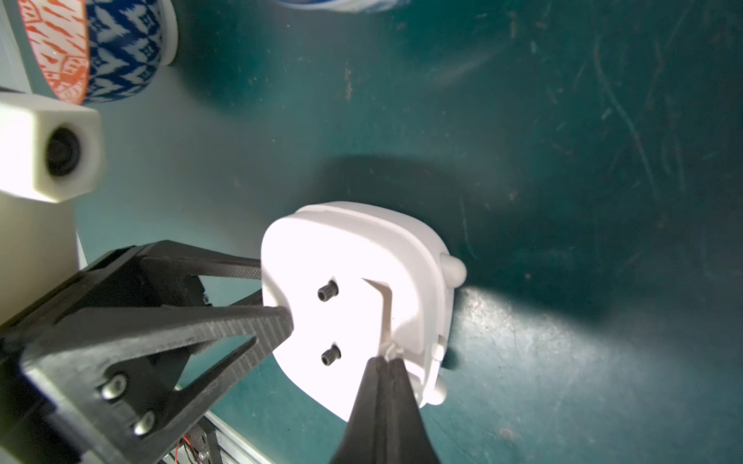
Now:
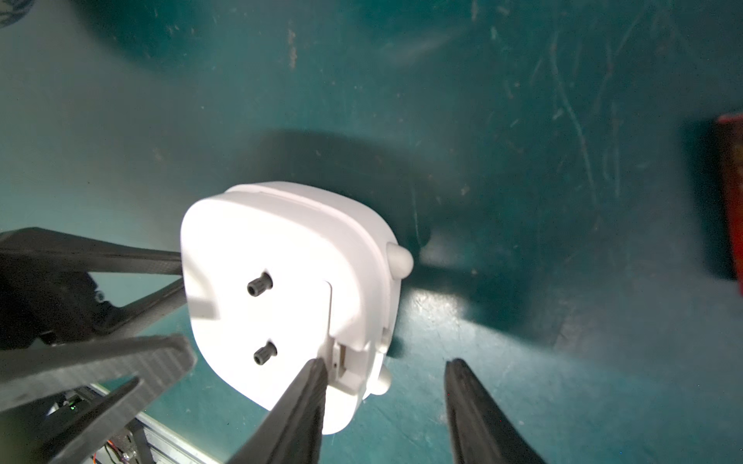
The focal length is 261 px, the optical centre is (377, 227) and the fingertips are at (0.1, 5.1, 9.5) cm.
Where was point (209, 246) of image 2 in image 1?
[285, 259]
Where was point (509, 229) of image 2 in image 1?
[562, 231]
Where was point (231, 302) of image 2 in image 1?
[303, 307]
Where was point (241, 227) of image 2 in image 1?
[312, 238]
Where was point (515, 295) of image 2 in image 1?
[574, 299]
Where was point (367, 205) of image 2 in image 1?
[419, 219]
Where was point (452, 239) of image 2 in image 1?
[503, 244]
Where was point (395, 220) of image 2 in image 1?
[444, 229]
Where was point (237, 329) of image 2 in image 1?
[307, 331]
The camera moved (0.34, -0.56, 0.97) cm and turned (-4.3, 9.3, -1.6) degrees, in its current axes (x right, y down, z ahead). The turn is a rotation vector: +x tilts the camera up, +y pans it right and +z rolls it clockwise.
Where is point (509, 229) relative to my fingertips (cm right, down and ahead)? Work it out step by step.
In image 1: (562, 231)
Lens distortion: small
Without the rotation = (562, 231) rotated by (4.3, -9.3, 1.6) degrees = (505, 216)
Parallax in y = 216 − 229 = -13 px
Pixels from centre = 216 − 227 = -11 px
Depth = (focal length × move down − pixels from centre × move ahead) / parallax = (261 × (-0.56) − (-11) × 0.97) / (-13) = (-146.16 − (-10.67)) / (-13) = -135.49 / (-13) = 10.4 cm
Right of the camera = (x − centre x) × depth / focal length = (509 − 377) × 10.4 / 261 = 5.3 cm
Down from the camera = (y − centre y) × depth / focal length = (229 − 227) × 10.4 / 261 = 0.1 cm
Offset = (right, down, depth) − fingertips = (5.3, 0.1, 10.4) − (0.1, 5.1, 9.5) = (5.2, -5.0, 0.9) cm
Between the fingers? no
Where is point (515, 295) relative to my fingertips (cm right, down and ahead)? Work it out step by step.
In image 1: (574, 299)
Lens distortion: small
Without the rotation = (574, 299) rotated by (4.3, -9.3, 1.6) degrees = (510, 277)
Parallax in y = 277 − 295 = -18 px
Pixels from centre = 277 − 227 = 50 px
Depth = (focal length × move down − pixels from centre × move ahead) / parallax = (261 × (-0.56) − 50 × 0.97) / (-18) = (-146.16 − 48.5) / (-18) = -194.66 / (-18) = 10.8 cm
Right of the camera ≈ 5.7 cm
Down from the camera ≈ 2.6 cm
Offset = (right, down, depth) − fingertips = (5.7, 2.6, 10.8) − (0.1, 5.1, 9.5) = (5.6, -2.5, 1.3) cm
Between the fingers? no
